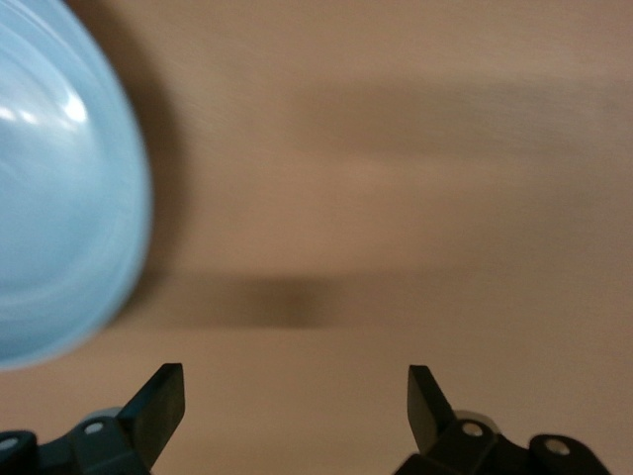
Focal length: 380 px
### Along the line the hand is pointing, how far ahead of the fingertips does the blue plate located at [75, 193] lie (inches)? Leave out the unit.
1.1

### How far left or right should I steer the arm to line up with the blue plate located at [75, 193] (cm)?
left: 10.8

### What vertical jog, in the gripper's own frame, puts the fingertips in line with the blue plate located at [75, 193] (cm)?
up: 8.4

